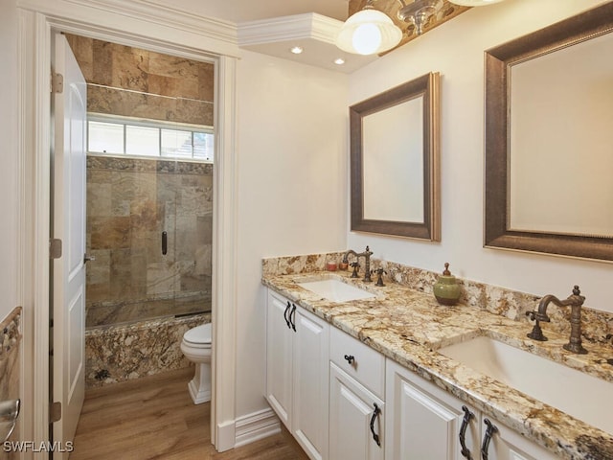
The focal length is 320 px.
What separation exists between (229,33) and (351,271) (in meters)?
1.56

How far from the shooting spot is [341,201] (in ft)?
7.09

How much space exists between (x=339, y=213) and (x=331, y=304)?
0.88 metres

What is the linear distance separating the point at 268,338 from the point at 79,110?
174cm

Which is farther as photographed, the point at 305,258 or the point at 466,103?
the point at 305,258

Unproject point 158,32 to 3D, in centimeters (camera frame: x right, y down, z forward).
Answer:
(-75, -100, 162)

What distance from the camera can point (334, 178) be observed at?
2125mm

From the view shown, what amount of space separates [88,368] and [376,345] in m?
2.39

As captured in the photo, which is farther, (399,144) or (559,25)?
(399,144)

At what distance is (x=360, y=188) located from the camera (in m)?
2.02

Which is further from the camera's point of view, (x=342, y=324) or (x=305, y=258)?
(x=305, y=258)

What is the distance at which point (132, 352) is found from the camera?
2.51 metres

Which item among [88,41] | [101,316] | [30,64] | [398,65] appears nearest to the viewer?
[30,64]

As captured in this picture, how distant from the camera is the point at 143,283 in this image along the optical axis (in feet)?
10.5

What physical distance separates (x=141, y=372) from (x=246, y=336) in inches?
48.9

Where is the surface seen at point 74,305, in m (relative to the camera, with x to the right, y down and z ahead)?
(-1.31, 0.42, 1.81)

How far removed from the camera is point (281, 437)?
1.92 m

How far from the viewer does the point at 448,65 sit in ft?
4.86

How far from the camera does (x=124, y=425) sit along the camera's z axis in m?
1.98

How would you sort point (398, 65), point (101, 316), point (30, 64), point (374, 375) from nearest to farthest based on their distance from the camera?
point (374, 375)
point (30, 64)
point (398, 65)
point (101, 316)

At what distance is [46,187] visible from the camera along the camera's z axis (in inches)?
56.5

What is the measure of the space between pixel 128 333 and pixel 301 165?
1.89 meters

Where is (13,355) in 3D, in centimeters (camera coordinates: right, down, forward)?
(-115, 49, 126)
